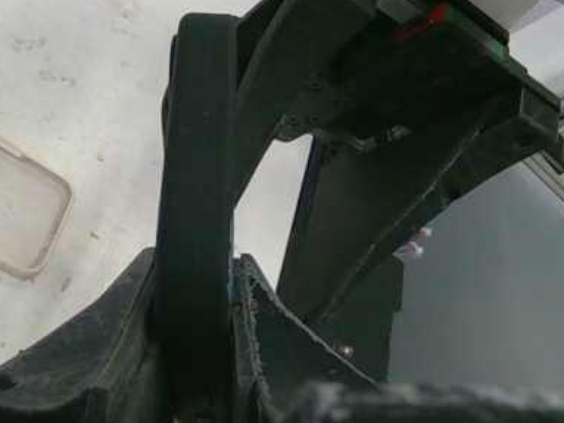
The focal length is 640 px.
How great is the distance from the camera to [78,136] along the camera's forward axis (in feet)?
1.471

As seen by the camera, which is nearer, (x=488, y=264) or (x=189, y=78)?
(x=189, y=78)

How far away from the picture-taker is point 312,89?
0.233 m

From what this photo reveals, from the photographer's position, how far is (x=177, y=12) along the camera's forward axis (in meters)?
0.579

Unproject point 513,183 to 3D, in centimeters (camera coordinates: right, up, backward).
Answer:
(32.2, 4.0, -92.7)

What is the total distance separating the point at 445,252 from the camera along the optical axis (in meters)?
0.724

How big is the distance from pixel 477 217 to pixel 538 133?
0.615 meters

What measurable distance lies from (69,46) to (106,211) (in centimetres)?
13.9

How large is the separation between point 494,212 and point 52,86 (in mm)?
597

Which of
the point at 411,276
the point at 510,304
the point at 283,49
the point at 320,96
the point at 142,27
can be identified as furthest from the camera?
the point at 510,304

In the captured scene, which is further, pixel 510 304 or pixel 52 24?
pixel 510 304

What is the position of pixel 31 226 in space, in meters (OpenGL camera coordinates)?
(-0.159, -0.009, -0.392)

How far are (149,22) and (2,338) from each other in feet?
1.017

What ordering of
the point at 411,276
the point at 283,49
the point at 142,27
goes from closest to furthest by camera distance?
the point at 283,49 → the point at 142,27 → the point at 411,276

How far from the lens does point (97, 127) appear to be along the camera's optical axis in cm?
46.3

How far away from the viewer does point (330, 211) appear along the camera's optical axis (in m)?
0.265

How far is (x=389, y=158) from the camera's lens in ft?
0.819

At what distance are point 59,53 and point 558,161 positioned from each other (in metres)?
0.878

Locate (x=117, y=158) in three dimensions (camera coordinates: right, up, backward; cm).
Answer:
(-12.3, 4.0, -46.5)

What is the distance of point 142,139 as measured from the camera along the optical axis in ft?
1.604

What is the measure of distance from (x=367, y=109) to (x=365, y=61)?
0.025 m

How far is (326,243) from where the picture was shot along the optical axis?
0.258 metres

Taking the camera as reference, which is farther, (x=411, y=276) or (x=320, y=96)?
(x=411, y=276)
